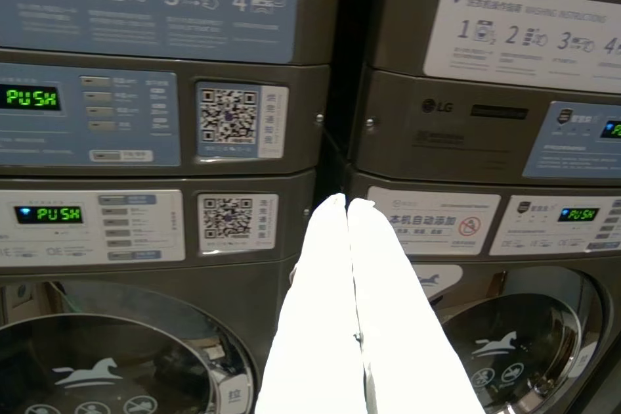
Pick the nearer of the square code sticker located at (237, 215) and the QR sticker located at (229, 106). The closer one is the QR sticker.
